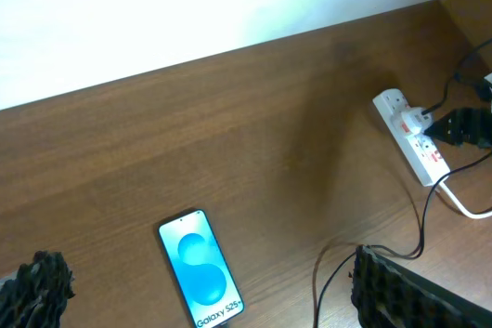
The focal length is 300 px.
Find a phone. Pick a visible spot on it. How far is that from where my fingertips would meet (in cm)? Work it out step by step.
Where the fingertips would meet: pixel (210, 268), depth ≈ 9.5 cm
Phone: pixel (215, 304), depth ≈ 42.3 cm
Forward = object depth − fingertip depth = 42.3 − 9.5 = 32.8 cm
Right of the fingertips ≈ 0.4 cm
Down from the fingertips ≈ 16.7 cm
Total distance = √(forward² + right² + down²) = √(32.8² + 0.4² + 16.7²) = 36.8 cm
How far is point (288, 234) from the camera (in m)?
0.492
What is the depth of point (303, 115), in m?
0.578
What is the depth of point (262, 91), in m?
0.574
